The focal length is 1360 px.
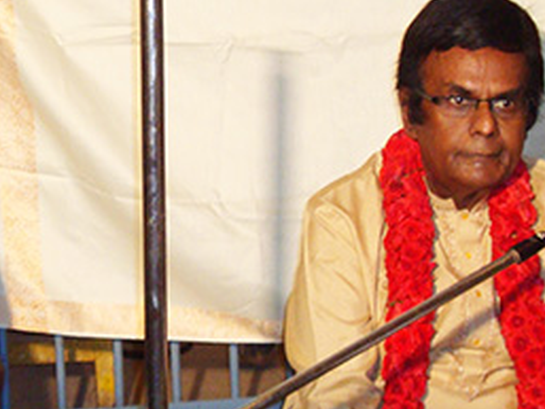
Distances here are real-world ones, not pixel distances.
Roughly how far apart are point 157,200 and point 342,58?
7.01 ft

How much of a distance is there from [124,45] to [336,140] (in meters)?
0.71

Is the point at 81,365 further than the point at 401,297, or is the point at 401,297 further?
the point at 81,365

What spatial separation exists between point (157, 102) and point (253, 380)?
13.4ft

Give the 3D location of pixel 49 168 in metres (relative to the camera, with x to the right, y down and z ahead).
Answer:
(-0.65, -0.11, 3.97)

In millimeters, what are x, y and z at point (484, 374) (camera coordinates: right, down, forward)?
(516, 417, 3399)

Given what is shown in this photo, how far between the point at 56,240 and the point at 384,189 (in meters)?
1.10

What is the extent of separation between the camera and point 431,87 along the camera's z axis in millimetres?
3300

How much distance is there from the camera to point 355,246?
333 cm

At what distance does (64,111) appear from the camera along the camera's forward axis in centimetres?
394

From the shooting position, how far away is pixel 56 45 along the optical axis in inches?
154

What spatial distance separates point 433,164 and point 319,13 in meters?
0.90

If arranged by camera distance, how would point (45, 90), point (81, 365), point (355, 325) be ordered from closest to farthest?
point (355, 325)
point (45, 90)
point (81, 365)

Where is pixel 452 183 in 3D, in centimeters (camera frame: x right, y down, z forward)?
(43, -5, 334)

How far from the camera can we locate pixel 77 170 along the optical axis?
3.98 m

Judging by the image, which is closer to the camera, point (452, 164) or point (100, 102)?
point (452, 164)

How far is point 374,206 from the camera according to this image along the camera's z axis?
3.42 metres

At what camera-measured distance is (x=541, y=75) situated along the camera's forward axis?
337 centimetres

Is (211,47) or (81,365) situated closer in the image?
(211,47)

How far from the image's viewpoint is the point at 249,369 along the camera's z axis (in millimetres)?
6100

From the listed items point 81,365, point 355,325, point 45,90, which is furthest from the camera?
point 81,365

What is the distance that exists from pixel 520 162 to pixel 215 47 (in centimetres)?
101

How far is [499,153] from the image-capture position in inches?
129
